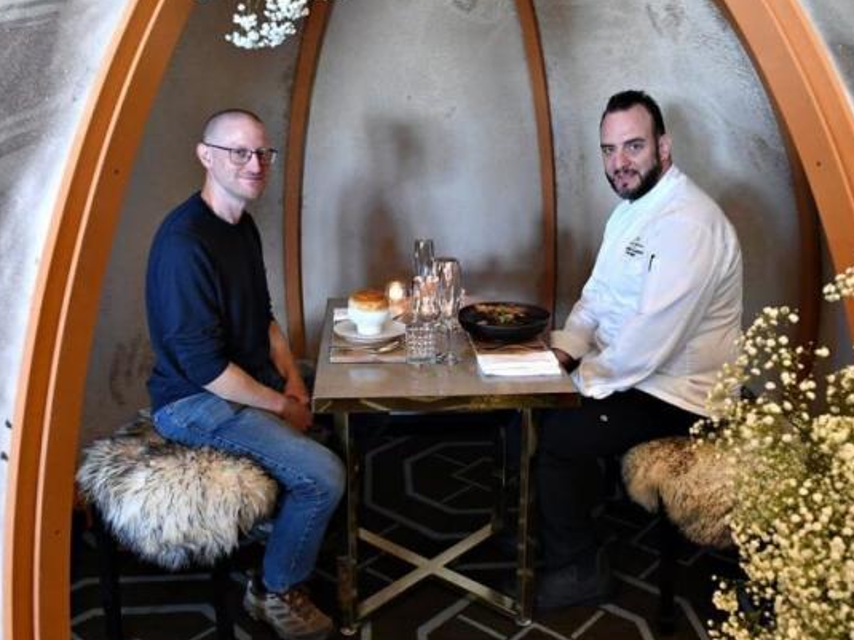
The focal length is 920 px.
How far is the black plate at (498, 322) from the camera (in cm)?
295.1
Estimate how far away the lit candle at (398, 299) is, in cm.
332.0
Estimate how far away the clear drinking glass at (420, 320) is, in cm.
276.8
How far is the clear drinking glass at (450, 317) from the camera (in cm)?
294.3
